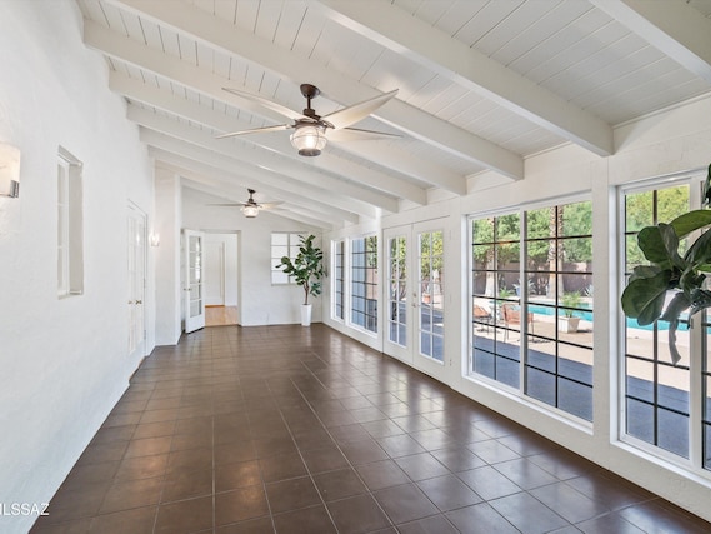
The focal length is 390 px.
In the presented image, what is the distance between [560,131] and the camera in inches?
109

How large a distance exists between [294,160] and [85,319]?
331 centimetres

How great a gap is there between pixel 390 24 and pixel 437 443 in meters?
3.03

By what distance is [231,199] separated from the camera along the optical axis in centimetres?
877

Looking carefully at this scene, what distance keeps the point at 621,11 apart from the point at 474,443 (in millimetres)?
2974

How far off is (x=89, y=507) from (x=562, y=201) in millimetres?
4054

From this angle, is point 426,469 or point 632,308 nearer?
point 632,308

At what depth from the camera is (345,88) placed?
298 centimetres

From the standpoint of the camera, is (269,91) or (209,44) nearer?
(209,44)

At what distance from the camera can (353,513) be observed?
91.9 inches

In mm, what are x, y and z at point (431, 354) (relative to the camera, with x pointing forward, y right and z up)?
(5261, 1002, -1161)

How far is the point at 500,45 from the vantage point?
2.38 meters

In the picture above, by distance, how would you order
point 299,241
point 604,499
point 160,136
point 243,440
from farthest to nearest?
point 299,241 → point 160,136 → point 243,440 → point 604,499

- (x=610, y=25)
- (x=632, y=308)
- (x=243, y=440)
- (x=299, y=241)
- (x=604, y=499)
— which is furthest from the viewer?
(x=299, y=241)

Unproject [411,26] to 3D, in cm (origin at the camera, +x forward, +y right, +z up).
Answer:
(227, 32, 138)

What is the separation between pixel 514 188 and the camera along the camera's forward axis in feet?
12.3

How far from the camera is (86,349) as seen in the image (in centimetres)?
302

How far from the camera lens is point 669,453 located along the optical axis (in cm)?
263

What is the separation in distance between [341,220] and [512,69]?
5716 mm

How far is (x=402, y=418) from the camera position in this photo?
377 cm

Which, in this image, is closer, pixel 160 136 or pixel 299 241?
pixel 160 136

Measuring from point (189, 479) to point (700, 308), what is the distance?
299 cm

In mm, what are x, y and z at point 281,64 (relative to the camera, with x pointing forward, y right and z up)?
(2791, -532, 1448)
